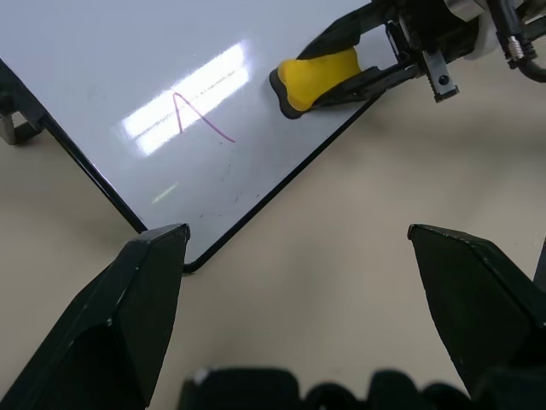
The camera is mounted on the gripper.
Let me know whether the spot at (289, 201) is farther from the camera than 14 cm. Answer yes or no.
yes
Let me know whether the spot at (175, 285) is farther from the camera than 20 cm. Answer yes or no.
no
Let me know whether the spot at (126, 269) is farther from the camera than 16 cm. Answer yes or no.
no
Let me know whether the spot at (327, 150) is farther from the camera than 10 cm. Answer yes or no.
yes
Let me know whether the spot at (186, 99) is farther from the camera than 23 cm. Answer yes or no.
no
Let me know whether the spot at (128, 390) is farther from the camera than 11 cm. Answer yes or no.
no
